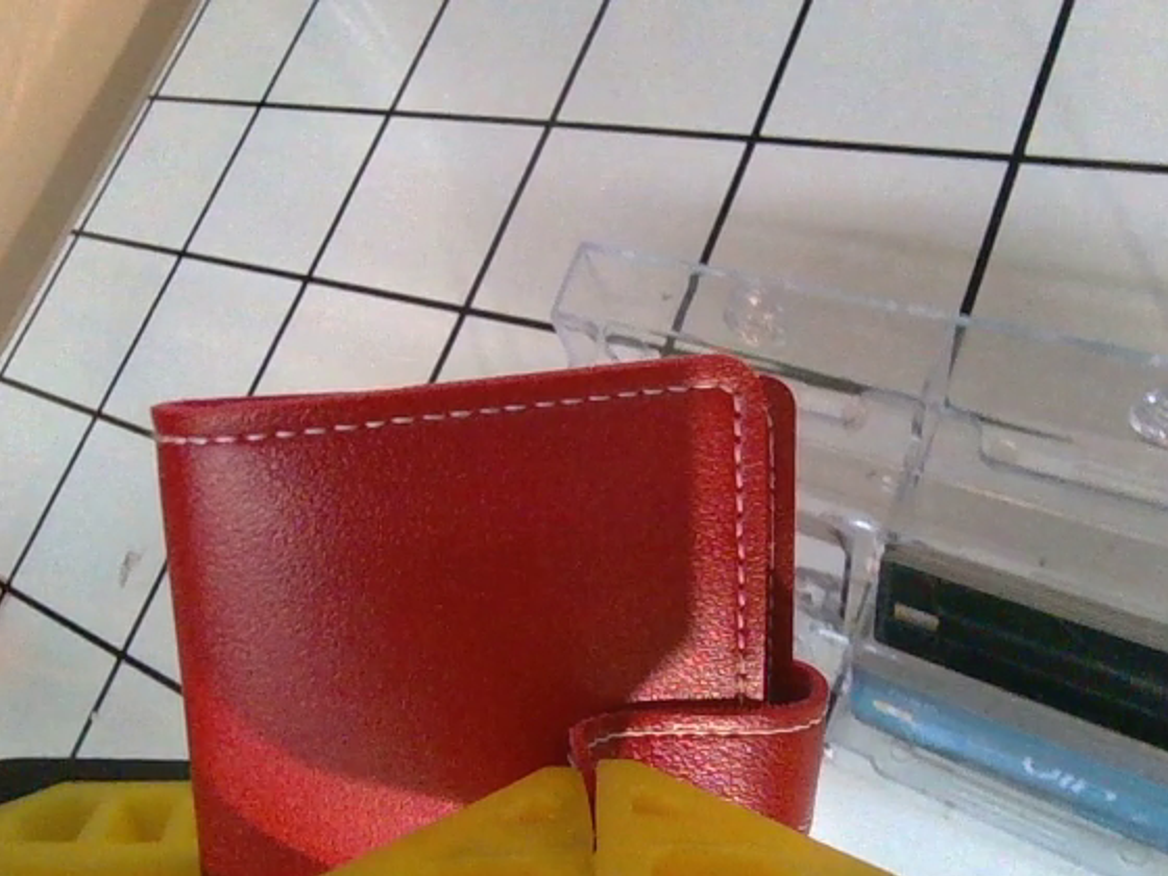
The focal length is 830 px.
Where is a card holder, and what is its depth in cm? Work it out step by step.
Position in the image: (451, 607)
Edges: (181, 657), (793, 593)
Size in the image = sqrt((793 - 181)^2 + (657 - 593)^2) = 615 px
True size: about 7.1 cm
Distance = focal length * true size / size in the image = 830 * 7.1 / 615 = 9.6 cm
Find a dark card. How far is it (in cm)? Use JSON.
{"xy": [1077, 647], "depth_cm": 18.0}
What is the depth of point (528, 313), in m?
0.35
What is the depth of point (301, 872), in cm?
9.9
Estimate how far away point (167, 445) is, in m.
0.09
